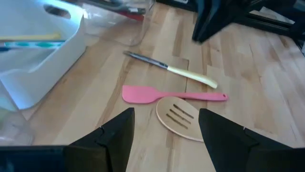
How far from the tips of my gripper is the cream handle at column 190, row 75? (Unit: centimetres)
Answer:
22.8 centimetres
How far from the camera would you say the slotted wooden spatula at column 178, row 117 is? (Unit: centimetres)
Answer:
26.3 centimetres
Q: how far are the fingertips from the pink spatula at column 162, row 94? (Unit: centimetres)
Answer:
17.9 centimetres
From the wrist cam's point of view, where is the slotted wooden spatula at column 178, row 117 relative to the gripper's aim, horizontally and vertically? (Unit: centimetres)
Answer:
Right: 3.2 centimetres / down: 8.2 centimetres
